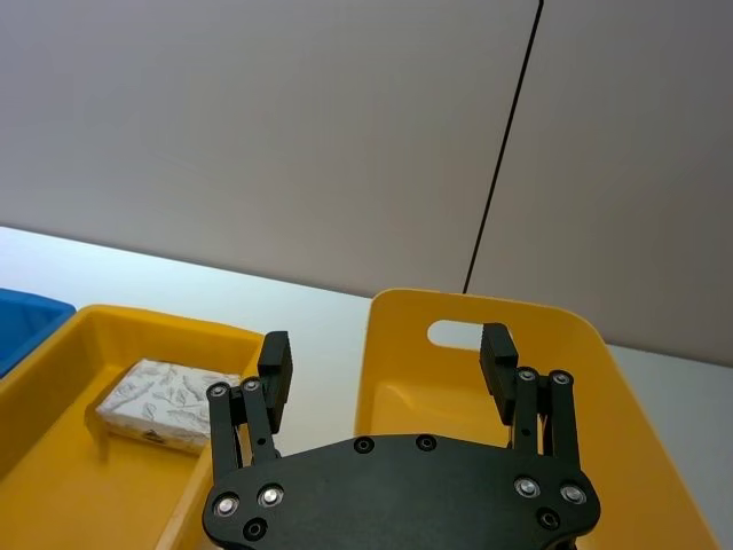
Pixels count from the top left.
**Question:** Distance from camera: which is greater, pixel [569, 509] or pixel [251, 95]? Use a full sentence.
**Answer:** Of pixel [569, 509] and pixel [251, 95], the camera is farther from pixel [251, 95].

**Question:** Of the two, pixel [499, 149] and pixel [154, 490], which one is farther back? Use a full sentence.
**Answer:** Of pixel [499, 149] and pixel [154, 490], the one farther from the camera is pixel [499, 149].

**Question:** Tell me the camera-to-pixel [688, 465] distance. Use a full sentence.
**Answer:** Along the camera's viewing axis, pixel [688, 465] is 42.8 cm out.

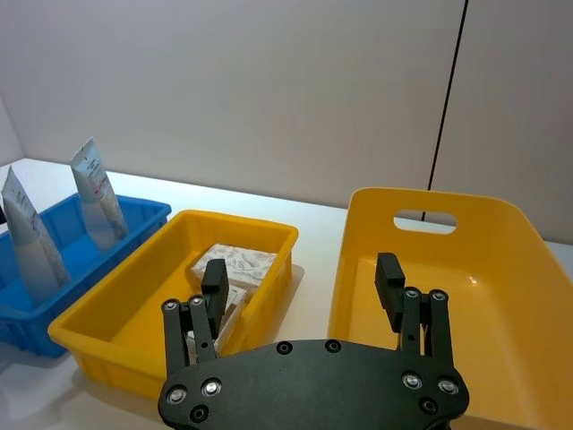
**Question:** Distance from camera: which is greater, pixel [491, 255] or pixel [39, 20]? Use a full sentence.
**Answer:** Of pixel [491, 255] and pixel [39, 20], the camera is farther from pixel [39, 20].

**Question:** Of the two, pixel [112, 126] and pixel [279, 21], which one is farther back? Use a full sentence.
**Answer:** Of pixel [112, 126] and pixel [279, 21], the one farther from the camera is pixel [112, 126].

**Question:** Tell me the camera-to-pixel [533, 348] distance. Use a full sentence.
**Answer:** Along the camera's viewing axis, pixel [533, 348] is 34.9 cm out.

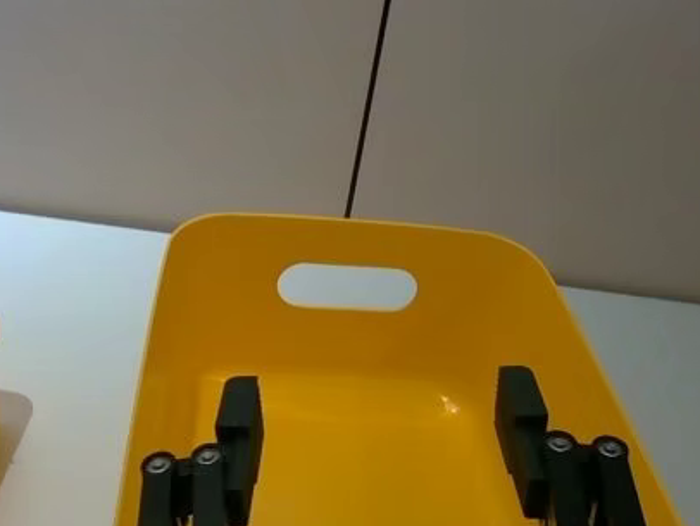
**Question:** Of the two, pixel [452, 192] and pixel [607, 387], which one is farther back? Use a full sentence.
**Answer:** Of pixel [452, 192] and pixel [607, 387], the one farther from the camera is pixel [452, 192].

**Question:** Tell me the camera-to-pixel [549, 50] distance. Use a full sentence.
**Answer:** Along the camera's viewing axis, pixel [549, 50] is 45.2 cm out.

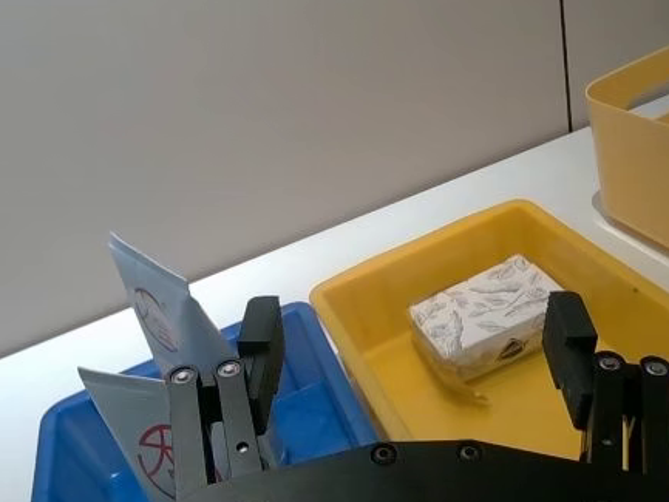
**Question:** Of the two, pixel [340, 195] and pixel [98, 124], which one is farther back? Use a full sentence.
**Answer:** Of pixel [340, 195] and pixel [98, 124], the one farther from the camera is pixel [340, 195].

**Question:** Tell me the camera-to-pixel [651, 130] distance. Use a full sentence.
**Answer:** Along the camera's viewing axis, pixel [651, 130] is 41.7 cm out.

